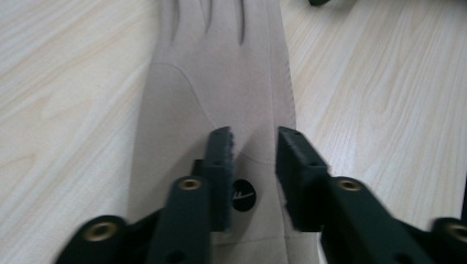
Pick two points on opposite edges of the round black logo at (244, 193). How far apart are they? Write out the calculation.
Real span ≈ 1.7 cm
Edge pixels: (244, 179), (244, 211)
Span in pixels = 211 - 179 = 32 px
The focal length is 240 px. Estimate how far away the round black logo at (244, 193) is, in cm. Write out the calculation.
Distance from the camera = focal length * real span / span in pixels = 240 * 1.7 / 32 = 12.8 cm
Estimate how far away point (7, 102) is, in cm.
14.1
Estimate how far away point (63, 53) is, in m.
0.16
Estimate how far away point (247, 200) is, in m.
0.13
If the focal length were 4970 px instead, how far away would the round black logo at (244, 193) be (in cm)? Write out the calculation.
Distance from the camera = focal length * real span / span in pixels = 4970 * 1.7 / 32 = 264.0 cm
